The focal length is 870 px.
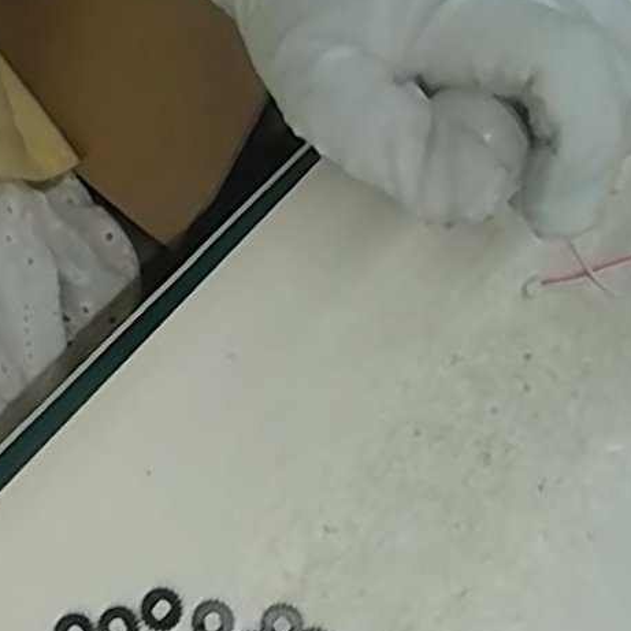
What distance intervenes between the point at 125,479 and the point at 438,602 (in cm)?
8.8

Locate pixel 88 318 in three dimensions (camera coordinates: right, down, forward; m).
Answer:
(-0.104, 0.001, 0.398)

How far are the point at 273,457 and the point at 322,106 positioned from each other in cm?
9.3

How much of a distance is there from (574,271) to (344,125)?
8.1 cm

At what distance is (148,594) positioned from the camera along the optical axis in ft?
0.744

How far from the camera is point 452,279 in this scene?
246 mm

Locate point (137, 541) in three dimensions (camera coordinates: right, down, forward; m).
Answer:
(-0.046, 0.058, 0.230)

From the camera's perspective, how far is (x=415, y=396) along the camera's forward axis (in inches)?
9.44

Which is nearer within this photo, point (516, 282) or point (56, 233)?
point (516, 282)

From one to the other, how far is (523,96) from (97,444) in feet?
0.460

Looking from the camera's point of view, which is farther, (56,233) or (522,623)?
(56,233)

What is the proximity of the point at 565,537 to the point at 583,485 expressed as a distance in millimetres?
15

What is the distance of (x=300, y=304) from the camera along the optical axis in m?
0.241

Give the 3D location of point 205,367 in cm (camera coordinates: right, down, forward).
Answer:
(-3.0, 1.4, 24.0)

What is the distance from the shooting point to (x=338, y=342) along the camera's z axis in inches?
9.44

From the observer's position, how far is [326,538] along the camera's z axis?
23.2 cm

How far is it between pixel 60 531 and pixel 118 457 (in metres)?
0.023

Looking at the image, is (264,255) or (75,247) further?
(75,247)

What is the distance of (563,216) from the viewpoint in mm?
208

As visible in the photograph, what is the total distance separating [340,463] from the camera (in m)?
0.235

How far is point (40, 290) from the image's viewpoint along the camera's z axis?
0.375 metres
